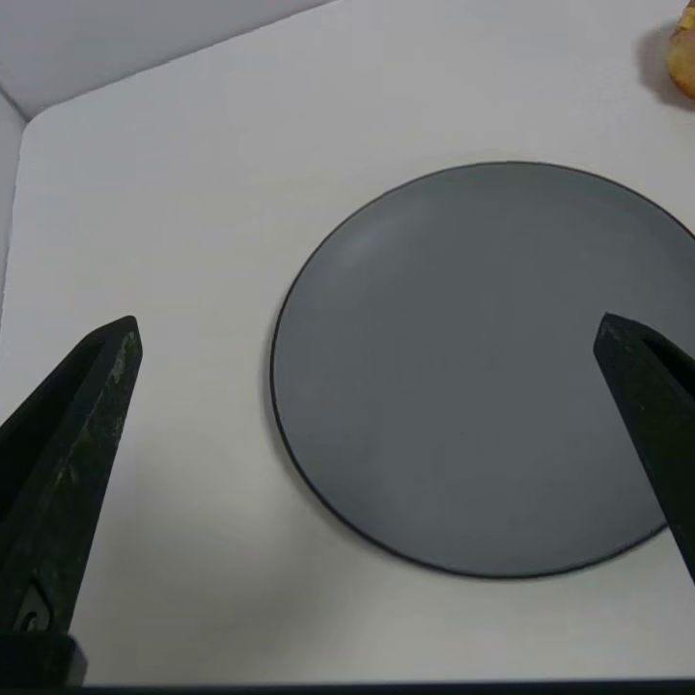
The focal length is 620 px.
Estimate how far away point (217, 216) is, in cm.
43.0
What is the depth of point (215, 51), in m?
0.511
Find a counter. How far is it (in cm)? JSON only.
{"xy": [167, 175], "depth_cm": 46.3}
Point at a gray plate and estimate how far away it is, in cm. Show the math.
Position in the image: (477, 291)
Edges: (390, 552), (610, 182)
Span in pixels = sqrt((610 - 390)^2 + (552 - 182)^2) = 430 px
True span: about 22.3 cm
Depth = focal length * true span / span in pixels = 620 * 22.3 / 430 = 32.2 cm
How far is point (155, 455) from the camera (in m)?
0.362
